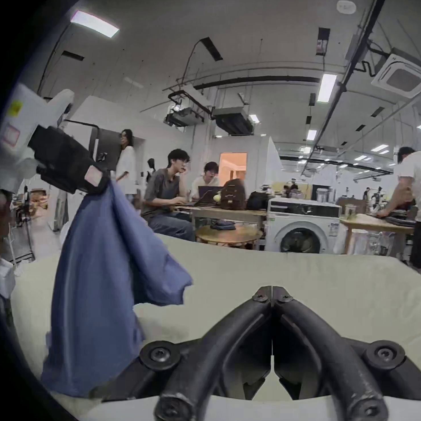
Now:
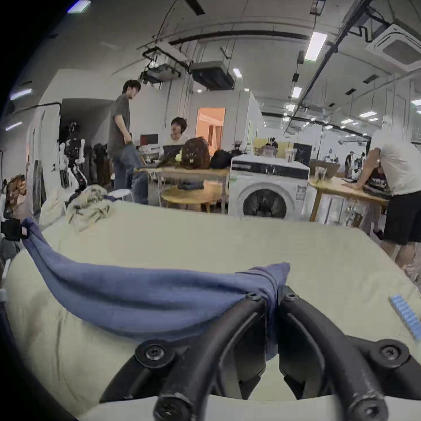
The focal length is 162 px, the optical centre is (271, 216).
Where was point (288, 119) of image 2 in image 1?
[304, 162]
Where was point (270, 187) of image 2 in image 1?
[306, 225]
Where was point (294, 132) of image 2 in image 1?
[310, 174]
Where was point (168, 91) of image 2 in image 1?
[192, 135]
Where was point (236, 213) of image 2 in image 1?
[275, 251]
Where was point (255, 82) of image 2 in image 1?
[272, 127]
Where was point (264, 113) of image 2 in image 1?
[282, 157]
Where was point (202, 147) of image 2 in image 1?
[240, 188]
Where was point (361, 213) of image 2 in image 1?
[386, 246]
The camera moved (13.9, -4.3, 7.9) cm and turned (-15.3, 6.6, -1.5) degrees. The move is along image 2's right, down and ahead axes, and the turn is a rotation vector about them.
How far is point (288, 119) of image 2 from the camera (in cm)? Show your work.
In image 1: (304, 162)
Lens distortion: too large to triangulate
Depth ~ 676.1 cm
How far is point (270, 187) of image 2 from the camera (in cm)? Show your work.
In image 1: (306, 225)
Lens distortion: small
With the camera's turn undone = (306, 225) rotated by (15.3, -6.6, 1.5) degrees = (288, 182)
Parallax in x = 288 - 270 = 18 px
Pixels from centre = 288 - 271 = 17 px
Depth = (focal length * move right - pixels from centre * move ahead) / parallax = (162 * 13.9 - 17 * 7.9) / 18 = (2251.8 - 134.3) / 18 = 2117.5 / 18 = 117.6 cm
